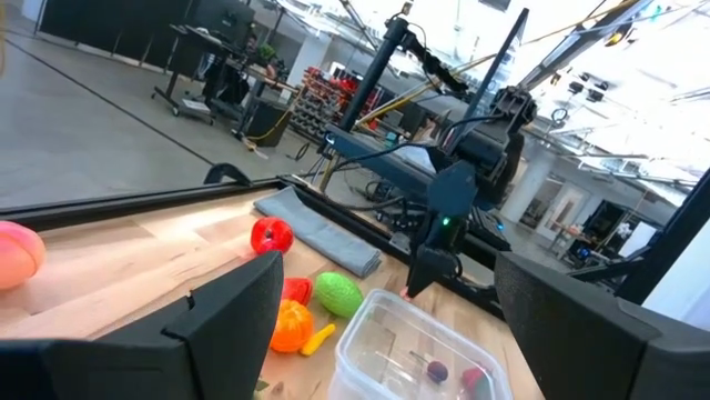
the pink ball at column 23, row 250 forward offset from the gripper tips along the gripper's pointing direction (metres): 0.13
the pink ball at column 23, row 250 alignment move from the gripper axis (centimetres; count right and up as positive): -25, -6
